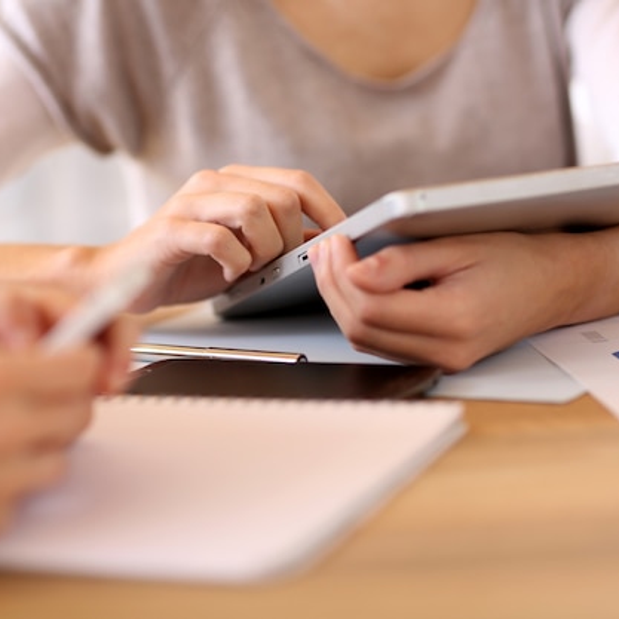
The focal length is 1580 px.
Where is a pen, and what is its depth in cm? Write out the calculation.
Location: (213, 354)
Opposite edges: (131, 349), (306, 357)
Size in the image = sqrt((306 - 131)^2 + (357 - 349)^2) = 175 px
True size ≈ 8.8 cm
Distance = focal length * true size / size in the image = 1580 * 8.8 / 175 = 79.5 cm
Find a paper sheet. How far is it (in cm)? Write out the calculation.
Location: (334, 346)
Opposite edges: (156, 325), (584, 391)
Size in the image = sqrt((584 - 156)^2 + (391 - 325)^2) = 433 px
True size ≈ 21.4 cm
Distance = focal length * true size / size in the image = 1580 * 21.4 / 433 = 78.1 cm
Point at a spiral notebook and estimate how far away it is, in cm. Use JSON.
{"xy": [221, 486], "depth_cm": 56.4}
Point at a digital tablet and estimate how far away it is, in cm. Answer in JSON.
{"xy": [480, 215], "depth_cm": 68.0}
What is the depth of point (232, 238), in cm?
78.0
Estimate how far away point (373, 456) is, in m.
0.584
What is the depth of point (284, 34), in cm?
109.4
